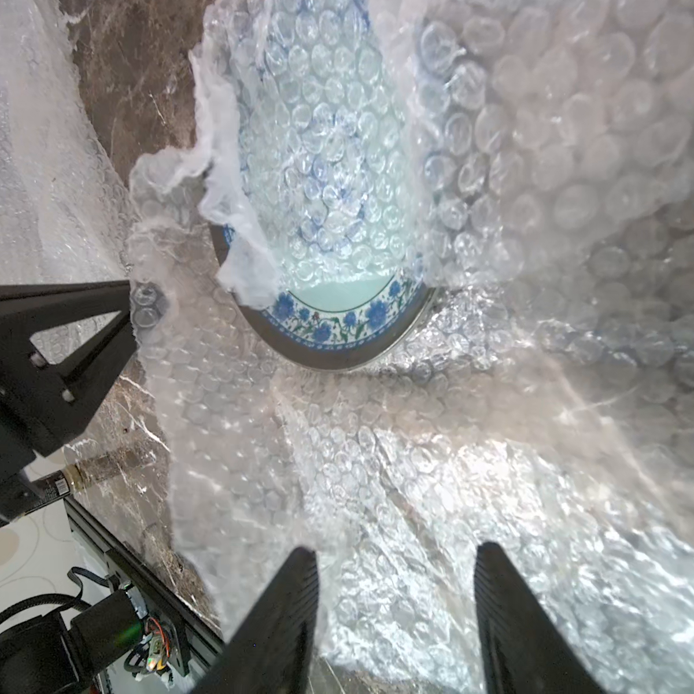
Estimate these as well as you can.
teleop check: sideways distance from claw to the plate located at (353,311)? I need it in cm. Round it.
left: 2 cm
How far is the plate located at (353,311) displaced vertically from the end effector's aim, in the end effector frame? I need it in cm. Round it.
up: 2 cm
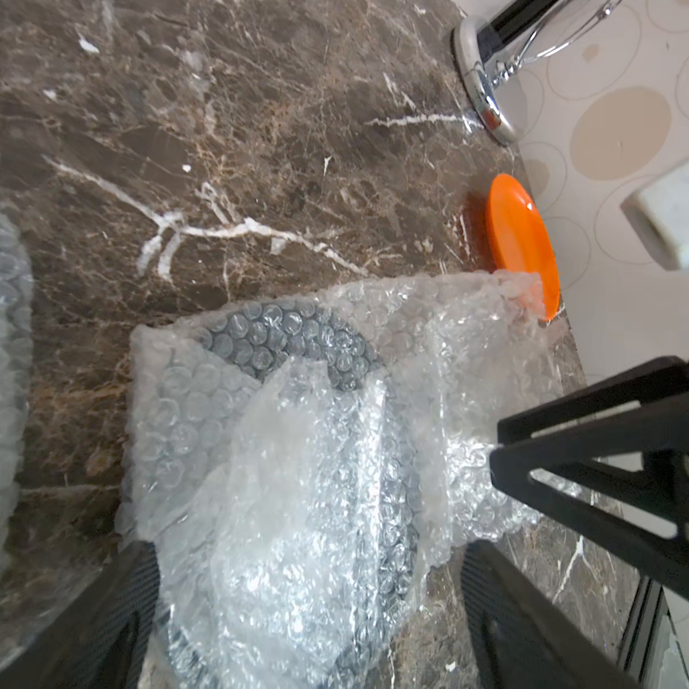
teleop check: sideways distance from claw to the round dark grey plate located at (284,340)? I need it in cm. Round it.
left: 1 cm
How far is the round dark grey plate located at (284,340) displaced vertically from the end effector's aim, in the end effector frame? I need it in cm. Round it.
up: 2 cm
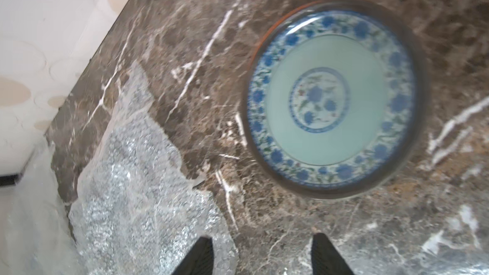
teleop check: sideways distance from claw to the dinner plates located at (332,96)? I need it in cm. Round it.
right: 6 cm
How far is the dinner plates located at (332,96) displaced vertically from the end effector's aim, in the end effector frame? I need it in cm. Round it.
up: 3 cm
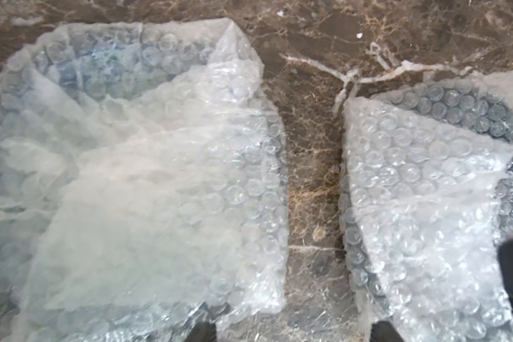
teleop check: sideways distance from claw to the bubble wrap located at (130,176)? I need it in cm. Round it.
left: 7 cm
